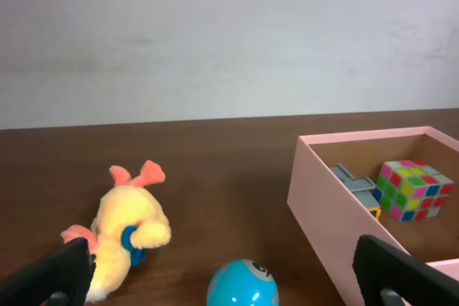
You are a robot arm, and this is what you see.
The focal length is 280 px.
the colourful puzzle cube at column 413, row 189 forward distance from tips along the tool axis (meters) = 0.21
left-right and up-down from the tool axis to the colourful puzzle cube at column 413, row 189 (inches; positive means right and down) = [+9, +4]
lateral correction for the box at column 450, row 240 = right
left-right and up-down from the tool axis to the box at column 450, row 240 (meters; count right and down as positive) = [+0.27, +0.17]
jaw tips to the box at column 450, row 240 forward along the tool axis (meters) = 0.18
